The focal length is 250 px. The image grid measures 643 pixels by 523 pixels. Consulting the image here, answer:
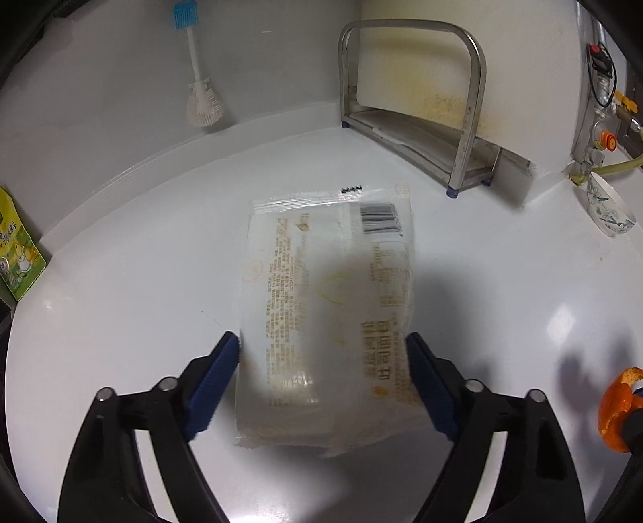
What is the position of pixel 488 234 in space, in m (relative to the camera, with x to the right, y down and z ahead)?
(0.147, -0.031, 0.180)

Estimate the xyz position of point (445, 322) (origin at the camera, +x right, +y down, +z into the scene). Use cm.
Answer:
(7.7, 3.2, 13.7)

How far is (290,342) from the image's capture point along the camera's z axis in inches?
4.33

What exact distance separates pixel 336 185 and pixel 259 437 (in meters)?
0.21

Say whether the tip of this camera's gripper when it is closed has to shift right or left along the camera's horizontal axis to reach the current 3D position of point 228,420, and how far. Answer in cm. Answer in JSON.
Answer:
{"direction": "left", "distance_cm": 5.0}

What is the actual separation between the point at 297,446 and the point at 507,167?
313 mm

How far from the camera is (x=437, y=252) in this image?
0.562ft

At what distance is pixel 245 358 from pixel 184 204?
0.658 ft

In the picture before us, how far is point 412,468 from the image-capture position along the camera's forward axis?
8.7 cm

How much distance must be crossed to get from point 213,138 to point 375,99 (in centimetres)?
21.6

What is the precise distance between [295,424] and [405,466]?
2.43 inches

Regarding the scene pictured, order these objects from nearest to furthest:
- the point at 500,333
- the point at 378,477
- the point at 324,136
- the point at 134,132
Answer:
1. the point at 378,477
2. the point at 500,333
3. the point at 134,132
4. the point at 324,136

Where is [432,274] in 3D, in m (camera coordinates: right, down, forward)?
(0.077, 0.003, 0.159)

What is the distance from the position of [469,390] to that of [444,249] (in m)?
0.13

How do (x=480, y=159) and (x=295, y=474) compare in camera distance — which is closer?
(x=295, y=474)

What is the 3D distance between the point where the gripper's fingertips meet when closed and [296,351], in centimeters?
2.6

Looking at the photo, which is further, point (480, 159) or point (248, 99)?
point (248, 99)

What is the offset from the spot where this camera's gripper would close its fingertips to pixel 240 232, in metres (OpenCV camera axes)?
(-0.067, -0.066, 0.066)

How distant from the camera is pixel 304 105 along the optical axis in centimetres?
29.6

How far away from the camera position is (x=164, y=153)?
251 millimetres

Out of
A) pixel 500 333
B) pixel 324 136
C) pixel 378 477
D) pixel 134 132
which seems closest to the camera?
pixel 378 477

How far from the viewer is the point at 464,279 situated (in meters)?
0.15

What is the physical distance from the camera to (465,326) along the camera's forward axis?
0.437 ft

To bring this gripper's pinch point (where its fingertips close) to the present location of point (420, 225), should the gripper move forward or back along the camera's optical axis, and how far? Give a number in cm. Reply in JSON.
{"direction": "forward", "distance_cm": 5.9}

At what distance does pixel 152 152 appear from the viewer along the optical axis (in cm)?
24.1

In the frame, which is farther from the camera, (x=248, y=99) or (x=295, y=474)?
(x=248, y=99)

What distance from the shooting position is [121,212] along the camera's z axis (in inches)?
9.71
